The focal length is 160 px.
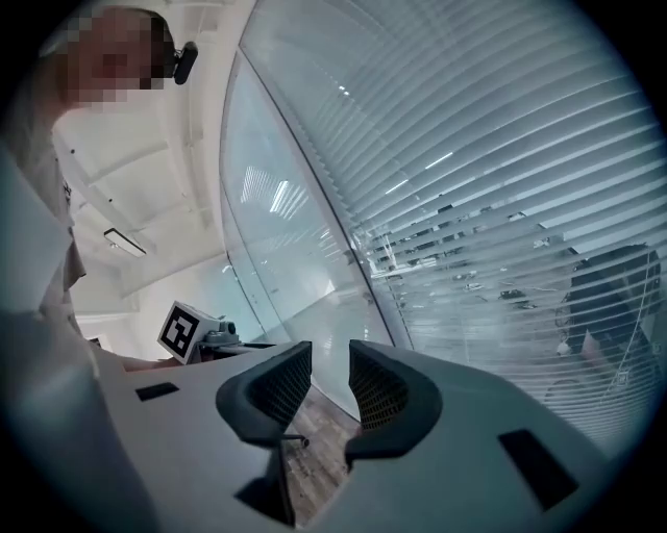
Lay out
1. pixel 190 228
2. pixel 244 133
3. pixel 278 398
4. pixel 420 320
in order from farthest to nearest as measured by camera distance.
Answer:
pixel 190 228 > pixel 244 133 > pixel 420 320 > pixel 278 398

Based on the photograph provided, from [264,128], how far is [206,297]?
4.319 m

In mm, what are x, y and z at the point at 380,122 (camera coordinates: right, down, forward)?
(85, -246, 210)

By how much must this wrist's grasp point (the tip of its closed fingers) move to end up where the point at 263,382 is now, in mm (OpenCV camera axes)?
(-27, 5, -44)

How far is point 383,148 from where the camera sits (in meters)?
0.233

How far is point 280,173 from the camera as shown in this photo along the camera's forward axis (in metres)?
0.448

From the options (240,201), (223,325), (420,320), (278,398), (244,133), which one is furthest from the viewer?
(240,201)

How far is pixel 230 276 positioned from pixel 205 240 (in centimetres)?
123.0

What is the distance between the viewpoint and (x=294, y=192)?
0.428 meters

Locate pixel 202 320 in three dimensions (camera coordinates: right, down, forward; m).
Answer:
(-0.160, 0.069, 0.156)

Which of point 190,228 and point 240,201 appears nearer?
point 240,201

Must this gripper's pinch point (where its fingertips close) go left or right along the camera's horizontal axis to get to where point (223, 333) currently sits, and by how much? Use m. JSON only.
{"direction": "left", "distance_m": 0.144}

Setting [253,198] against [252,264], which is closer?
[253,198]

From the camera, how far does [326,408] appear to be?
115.9 cm

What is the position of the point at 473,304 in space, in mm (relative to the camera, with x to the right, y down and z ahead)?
(245, 69, 212)

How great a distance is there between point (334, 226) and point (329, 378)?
3.595 ft

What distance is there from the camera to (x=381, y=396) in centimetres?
6.1

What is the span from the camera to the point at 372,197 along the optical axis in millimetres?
294

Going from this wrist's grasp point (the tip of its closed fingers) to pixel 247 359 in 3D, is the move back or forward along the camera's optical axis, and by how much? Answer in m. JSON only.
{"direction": "back", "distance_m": 0.033}

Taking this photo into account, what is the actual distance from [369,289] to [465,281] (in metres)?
0.194

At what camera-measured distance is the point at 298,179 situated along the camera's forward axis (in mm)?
389

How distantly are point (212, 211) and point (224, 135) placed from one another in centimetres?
338.2

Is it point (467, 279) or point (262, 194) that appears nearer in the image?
point (467, 279)

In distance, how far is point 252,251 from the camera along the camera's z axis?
111.9 centimetres

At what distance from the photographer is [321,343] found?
764mm

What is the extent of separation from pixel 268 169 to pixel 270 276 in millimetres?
662

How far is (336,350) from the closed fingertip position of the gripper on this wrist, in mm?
649
